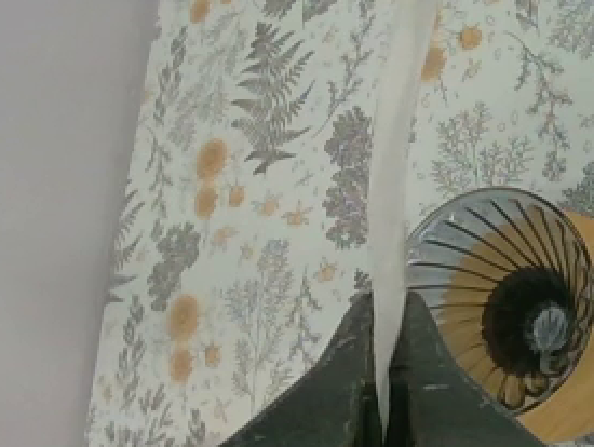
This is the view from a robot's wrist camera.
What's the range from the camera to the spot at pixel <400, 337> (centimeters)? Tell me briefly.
In this image, the depth of the spot at pixel <400, 337> is roughly 12.0 centimeters.
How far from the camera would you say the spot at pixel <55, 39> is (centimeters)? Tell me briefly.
From where the picture was taken, the spot at pixel <55, 39> is about 84.5 centimeters away.
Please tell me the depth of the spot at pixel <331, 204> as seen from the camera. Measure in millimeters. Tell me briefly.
The spot at pixel <331, 204> sits 683 millimeters from the camera.
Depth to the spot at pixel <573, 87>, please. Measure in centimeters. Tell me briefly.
The spot at pixel <573, 87> appears at a camera distance of 56.3 centimeters.
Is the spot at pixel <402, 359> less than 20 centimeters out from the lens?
yes
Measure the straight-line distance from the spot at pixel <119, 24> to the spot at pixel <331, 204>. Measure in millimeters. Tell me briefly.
Between the spot at pixel <119, 24> and the spot at pixel <331, 204>, the distance is 359 millimeters.
